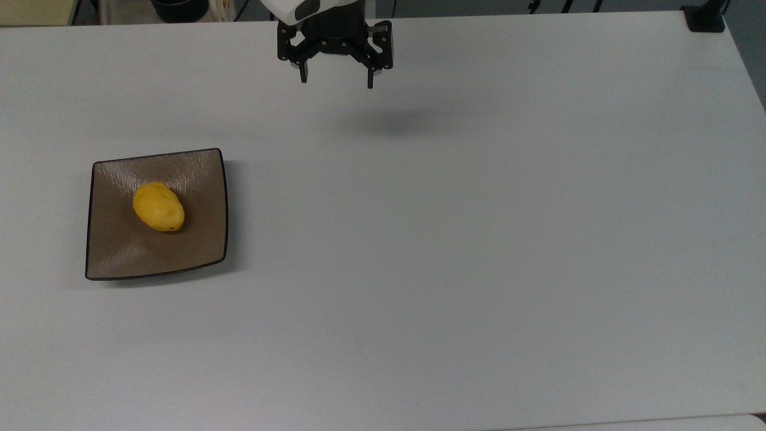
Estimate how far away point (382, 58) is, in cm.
69.0
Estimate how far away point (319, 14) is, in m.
0.60
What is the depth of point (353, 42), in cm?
67.0
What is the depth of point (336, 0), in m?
0.57
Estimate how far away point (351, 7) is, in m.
0.60
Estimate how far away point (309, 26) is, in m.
0.63
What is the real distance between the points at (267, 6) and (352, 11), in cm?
9.8
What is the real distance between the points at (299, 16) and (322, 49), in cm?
11.2
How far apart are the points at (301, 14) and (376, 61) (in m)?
0.16
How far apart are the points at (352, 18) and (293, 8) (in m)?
0.09
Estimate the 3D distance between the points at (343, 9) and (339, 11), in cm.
0.5
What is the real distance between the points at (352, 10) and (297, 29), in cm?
9.4
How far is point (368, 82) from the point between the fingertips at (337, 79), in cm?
4.9
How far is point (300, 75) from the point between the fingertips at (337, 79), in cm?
5.2
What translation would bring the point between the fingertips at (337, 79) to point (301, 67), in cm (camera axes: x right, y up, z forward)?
-4.6, 0.8, -3.3
